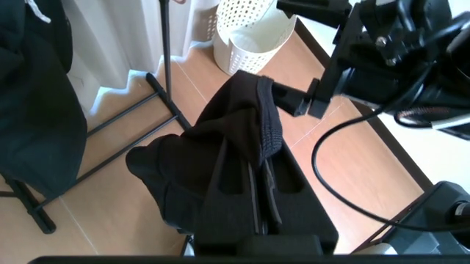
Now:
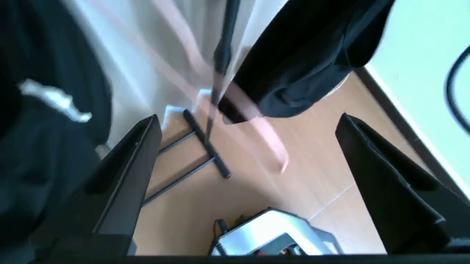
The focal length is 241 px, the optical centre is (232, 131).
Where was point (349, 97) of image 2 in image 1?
[298, 64]
